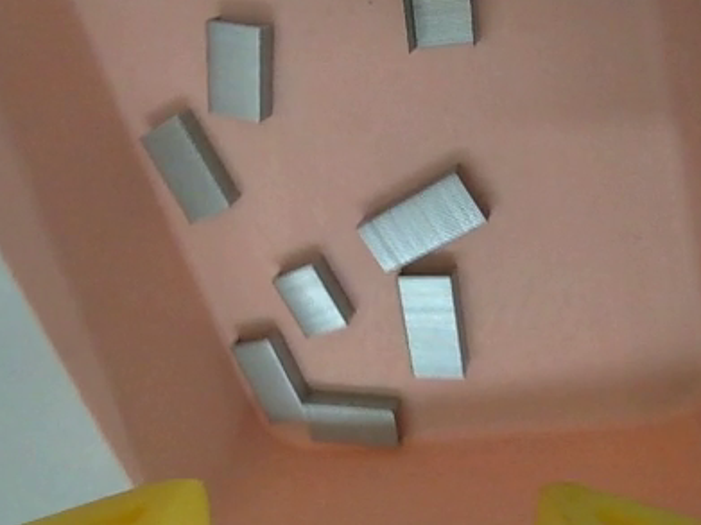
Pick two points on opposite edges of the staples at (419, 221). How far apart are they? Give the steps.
Actual span: about 1.3 cm
Opposite edges: (407, 199), (436, 250)
Span in the image = sqrt((436 - 407)^2 + (250 - 199)^2) = 59 px
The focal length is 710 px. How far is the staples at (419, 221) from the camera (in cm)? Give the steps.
Distance from the camera = focal length * actual span / span in the image = 710 * 1.3 / 59 = 15.6 cm
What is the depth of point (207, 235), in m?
0.173
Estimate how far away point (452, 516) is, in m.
0.160
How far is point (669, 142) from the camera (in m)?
0.132
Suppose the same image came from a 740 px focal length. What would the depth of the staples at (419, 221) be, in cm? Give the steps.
Distance from the camera = focal length * actual span / span in the image = 740 * 1.3 / 59 = 16.3 cm
